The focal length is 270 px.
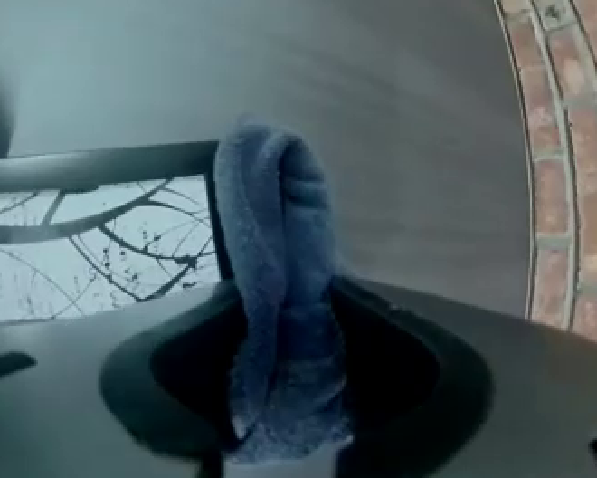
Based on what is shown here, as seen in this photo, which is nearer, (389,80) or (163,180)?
(163,180)

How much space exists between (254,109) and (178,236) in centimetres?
7.7

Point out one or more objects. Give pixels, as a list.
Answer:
- blue cloth (277,250)

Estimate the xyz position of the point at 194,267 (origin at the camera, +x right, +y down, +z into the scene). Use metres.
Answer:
(-0.047, 0.014, 0.126)

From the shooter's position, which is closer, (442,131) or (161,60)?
(161,60)

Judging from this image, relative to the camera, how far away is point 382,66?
17.6cm

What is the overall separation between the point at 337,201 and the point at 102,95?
0.465 feet

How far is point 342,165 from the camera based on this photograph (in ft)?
0.544

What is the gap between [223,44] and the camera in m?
0.122

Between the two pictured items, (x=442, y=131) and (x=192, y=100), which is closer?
(x=192, y=100)

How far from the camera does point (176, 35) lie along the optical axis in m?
0.110

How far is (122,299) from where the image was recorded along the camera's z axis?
0.113 m

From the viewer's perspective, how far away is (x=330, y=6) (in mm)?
149

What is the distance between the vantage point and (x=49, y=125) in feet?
0.301

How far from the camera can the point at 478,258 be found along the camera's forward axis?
0.250 meters

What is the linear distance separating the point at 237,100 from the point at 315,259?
0.093 meters

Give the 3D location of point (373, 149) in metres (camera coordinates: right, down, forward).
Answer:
(0.052, -0.059, 0.177)

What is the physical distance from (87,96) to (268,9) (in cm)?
12.0
